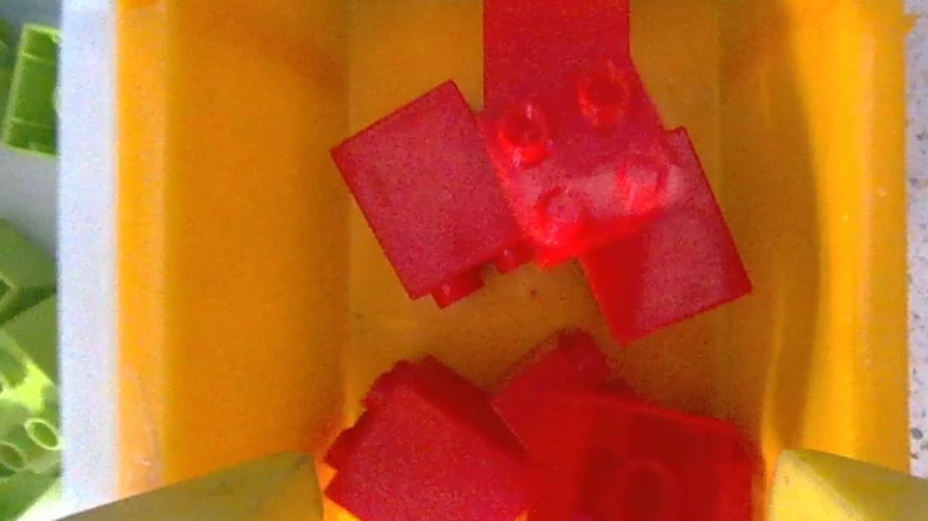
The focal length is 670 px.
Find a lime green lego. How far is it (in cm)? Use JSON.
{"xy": [19, 267], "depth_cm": 16.6}
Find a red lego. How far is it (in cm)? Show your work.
Location: (431, 469)
Edge pixels: (363, 414), (513, 520)
Span in pixels = sqrt((513 - 363)**2 + (520 - 414)**2) = 184 px
Physical span ~ 4.0 cm
Distance = focal length * physical span / span in pixels = 670 * 4.0 / 184 = 14.6 cm
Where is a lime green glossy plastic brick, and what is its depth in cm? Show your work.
Location: (31, 104)
Edge pixels: (28, 151), (32, 24)
Span in pixels = sqrt((32 - 28)**2 + (151 - 24)**2) = 127 px
Physical span ~ 3.1 cm
Distance = focal length * physical span / span in pixels = 670 * 3.1 / 127 = 16.4 cm
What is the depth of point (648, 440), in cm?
12.7
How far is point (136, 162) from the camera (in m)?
0.10
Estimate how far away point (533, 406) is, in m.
0.14
